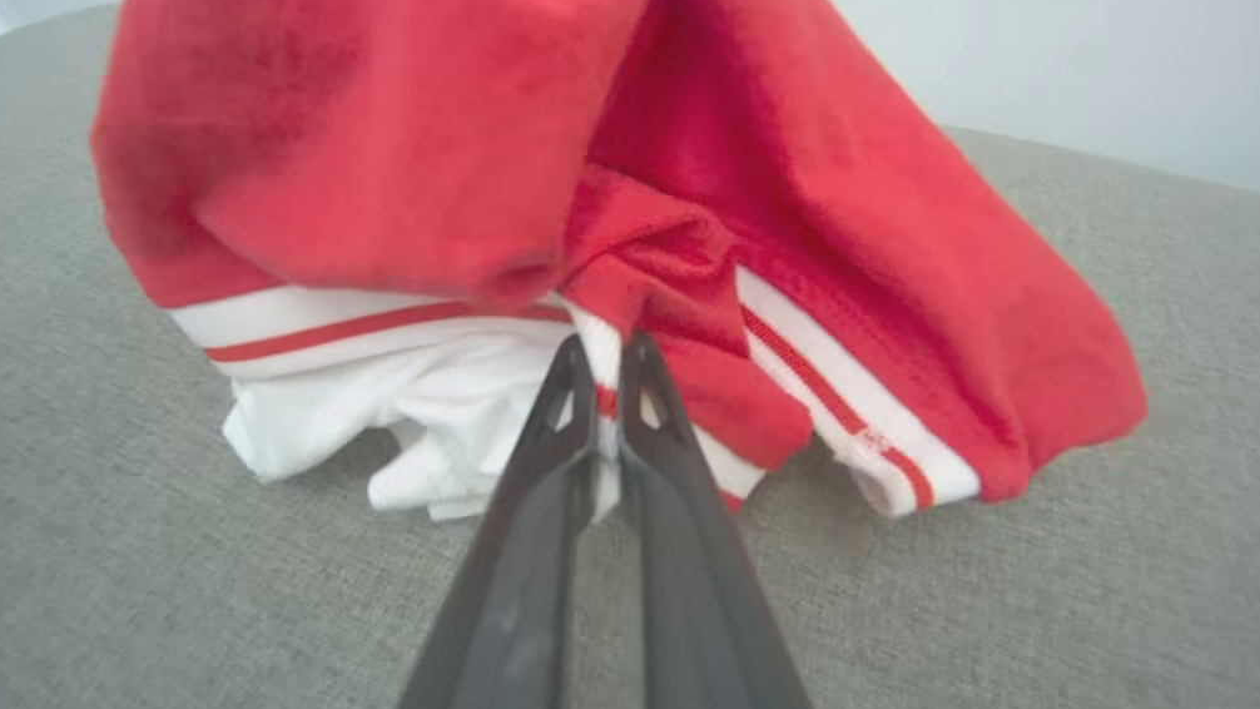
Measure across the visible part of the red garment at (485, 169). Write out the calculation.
Physical span: about 16.6 cm
Endpoints: (94, 163), (981, 178)
Span in the image = sqrt((981 - 94)^2 + (178 - 163)^2) = 887 px
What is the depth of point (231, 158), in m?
0.11
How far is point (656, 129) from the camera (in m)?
0.12
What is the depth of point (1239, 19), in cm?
34.6
